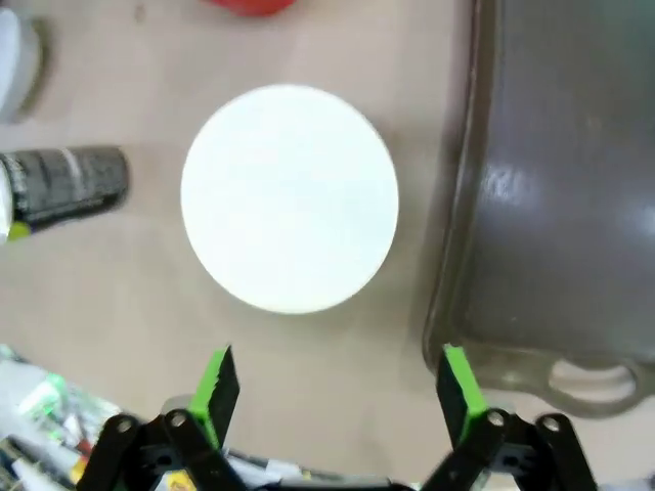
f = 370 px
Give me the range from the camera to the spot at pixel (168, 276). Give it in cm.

25.9 cm

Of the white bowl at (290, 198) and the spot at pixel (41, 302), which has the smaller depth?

the white bowl at (290, 198)

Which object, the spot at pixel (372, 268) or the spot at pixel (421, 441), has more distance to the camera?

the spot at pixel (421, 441)

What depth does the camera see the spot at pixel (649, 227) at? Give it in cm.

18.5 cm

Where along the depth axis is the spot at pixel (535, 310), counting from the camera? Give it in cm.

21.7 cm

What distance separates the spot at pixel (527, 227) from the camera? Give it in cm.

20.4 cm

